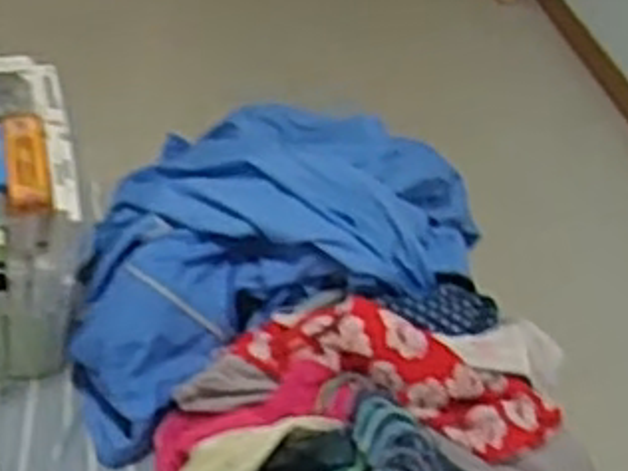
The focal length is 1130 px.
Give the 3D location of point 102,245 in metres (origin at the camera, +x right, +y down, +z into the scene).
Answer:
(-0.265, 0.012, 1.417)

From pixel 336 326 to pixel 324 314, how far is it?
0.069 ft

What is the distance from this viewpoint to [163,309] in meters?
1.315

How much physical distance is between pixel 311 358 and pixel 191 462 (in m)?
0.169

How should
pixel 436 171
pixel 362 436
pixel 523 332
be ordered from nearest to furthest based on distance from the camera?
1. pixel 362 436
2. pixel 523 332
3. pixel 436 171

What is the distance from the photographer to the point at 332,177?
4.667 ft

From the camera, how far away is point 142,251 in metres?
1.357

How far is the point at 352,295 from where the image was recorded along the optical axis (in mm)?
1346

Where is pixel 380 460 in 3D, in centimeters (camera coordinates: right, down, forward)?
(6.9, 23.2, 118.8)

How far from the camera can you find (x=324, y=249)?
135.2cm

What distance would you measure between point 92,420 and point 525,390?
1.682 feet

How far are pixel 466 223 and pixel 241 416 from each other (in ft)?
1.654

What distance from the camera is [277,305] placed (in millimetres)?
1366

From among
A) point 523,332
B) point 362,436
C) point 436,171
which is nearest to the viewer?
point 362,436

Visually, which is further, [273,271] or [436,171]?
[436,171]

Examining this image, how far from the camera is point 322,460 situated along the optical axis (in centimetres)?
124.8

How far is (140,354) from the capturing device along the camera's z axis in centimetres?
129.8

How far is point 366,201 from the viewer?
138.6 centimetres

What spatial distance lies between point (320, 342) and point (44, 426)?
347 mm

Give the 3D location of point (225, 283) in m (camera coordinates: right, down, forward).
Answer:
(-0.107, 0.057, 1.377)

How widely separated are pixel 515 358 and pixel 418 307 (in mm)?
135
